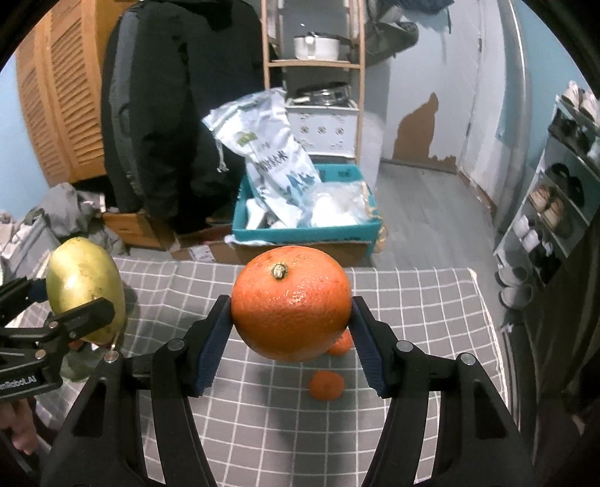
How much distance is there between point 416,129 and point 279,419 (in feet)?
5.568

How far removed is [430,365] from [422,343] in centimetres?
30.8

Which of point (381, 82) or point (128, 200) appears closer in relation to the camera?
point (128, 200)

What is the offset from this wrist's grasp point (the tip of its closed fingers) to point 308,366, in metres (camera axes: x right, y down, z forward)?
(0.025, 0.143, 0.170)

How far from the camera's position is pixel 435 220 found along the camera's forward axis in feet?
3.456

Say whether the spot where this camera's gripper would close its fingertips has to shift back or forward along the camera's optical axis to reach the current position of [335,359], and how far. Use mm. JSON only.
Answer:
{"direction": "forward", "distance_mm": 176}

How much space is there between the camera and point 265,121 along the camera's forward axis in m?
0.527

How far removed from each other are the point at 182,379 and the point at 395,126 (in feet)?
5.470

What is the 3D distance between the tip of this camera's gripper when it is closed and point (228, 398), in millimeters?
242

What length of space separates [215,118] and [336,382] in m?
0.537

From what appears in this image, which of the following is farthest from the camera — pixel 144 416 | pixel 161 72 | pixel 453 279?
pixel 161 72

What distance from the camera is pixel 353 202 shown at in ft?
1.725

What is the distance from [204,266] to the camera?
0.402 meters

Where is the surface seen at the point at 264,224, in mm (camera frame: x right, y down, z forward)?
(-67, -46, 593)

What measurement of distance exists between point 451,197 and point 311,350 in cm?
154.2

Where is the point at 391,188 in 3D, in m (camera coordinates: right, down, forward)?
(0.610, -0.327, 1.273)

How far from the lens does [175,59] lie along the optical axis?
38.6 centimetres

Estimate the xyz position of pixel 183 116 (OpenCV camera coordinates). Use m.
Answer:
(-0.273, -0.320, 0.480)

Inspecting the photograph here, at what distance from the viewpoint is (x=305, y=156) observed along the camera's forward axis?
0.625 m

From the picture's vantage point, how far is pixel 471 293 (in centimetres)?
31.6

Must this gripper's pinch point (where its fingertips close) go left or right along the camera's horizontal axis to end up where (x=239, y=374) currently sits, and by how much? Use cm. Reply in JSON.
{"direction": "left", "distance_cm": 7.5}

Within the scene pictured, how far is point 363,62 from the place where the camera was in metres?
0.499

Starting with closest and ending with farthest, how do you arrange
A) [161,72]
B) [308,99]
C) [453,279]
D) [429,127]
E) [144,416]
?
[144,416] < [453,279] < [161,72] < [308,99] < [429,127]

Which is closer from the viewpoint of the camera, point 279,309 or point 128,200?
point 279,309

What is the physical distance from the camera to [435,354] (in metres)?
0.278

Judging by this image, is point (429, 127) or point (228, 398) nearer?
point (228, 398)

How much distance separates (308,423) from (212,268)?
11.82 inches
